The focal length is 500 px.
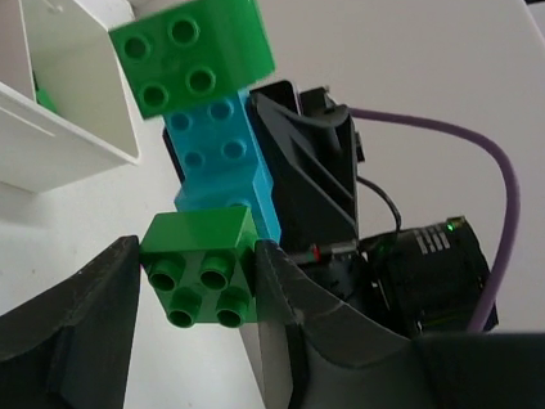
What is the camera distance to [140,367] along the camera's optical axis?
1.501ft

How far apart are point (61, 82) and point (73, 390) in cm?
40.8

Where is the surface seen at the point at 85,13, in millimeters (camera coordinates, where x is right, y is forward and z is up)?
(-155, 401, 159)

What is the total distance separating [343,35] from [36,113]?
598 mm

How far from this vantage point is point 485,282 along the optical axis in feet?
1.017

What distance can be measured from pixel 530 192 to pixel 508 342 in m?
0.751

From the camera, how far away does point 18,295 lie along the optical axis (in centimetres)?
34.1

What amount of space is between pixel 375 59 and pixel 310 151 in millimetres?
568

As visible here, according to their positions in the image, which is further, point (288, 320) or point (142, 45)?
point (142, 45)

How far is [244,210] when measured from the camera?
5.96 inches

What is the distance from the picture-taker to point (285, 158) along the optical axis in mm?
208

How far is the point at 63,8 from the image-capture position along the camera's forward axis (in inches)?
15.19

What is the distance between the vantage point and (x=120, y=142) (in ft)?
1.315

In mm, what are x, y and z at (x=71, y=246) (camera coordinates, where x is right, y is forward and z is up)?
(-175, 422, -36)

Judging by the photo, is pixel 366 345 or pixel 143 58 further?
pixel 143 58

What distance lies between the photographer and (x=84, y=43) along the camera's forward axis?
426 mm

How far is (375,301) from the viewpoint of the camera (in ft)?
1.105

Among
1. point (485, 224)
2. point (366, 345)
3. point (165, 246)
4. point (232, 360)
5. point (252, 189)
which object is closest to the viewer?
point (366, 345)

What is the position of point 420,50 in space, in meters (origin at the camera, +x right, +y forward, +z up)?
(0.217, 0.757, 0.226)

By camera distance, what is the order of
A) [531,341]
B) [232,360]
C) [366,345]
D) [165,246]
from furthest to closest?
[232,360] > [165,246] > [366,345] > [531,341]

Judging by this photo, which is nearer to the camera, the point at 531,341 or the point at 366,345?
the point at 531,341

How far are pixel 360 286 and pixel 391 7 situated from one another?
1.914ft

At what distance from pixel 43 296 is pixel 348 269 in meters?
0.233
